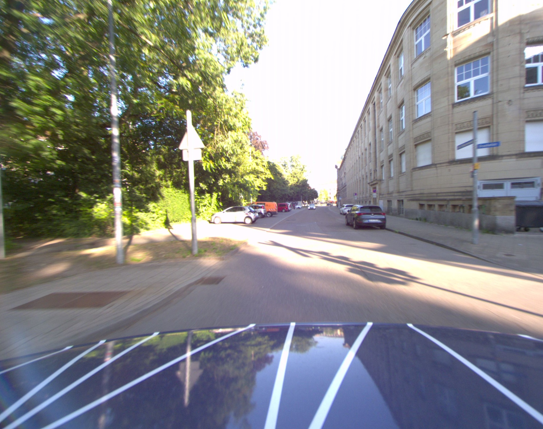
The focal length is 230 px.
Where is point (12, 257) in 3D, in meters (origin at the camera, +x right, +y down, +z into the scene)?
(-8.15, 1.35, 8.15)

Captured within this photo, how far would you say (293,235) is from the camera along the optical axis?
12.2 meters

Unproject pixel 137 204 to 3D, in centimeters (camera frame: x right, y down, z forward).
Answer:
(-736, -57, 1353)

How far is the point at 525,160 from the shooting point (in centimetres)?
1109

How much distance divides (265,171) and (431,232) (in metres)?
26.1

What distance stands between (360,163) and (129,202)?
3644 centimetres

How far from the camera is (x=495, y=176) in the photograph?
11799 mm

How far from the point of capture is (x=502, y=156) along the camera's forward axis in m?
11.5

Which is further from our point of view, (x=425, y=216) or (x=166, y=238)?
(x=425, y=216)

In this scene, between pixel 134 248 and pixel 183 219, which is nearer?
pixel 134 248

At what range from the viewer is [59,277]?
19.5 ft

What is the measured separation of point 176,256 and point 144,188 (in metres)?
8.96

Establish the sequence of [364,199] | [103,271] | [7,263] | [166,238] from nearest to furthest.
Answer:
1. [103,271]
2. [7,263]
3. [166,238]
4. [364,199]

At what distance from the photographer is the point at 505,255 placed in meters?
6.09

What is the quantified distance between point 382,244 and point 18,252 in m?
13.1

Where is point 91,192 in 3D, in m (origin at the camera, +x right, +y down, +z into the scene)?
(-8.88, -1.09, 12.28)

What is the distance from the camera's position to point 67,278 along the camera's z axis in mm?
5856

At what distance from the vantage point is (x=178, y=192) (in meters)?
16.8

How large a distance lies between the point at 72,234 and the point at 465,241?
16.9 metres

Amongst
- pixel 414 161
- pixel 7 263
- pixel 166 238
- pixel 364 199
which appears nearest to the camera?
pixel 7 263

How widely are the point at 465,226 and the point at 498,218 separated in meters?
2.04

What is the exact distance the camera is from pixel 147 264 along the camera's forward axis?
685 cm
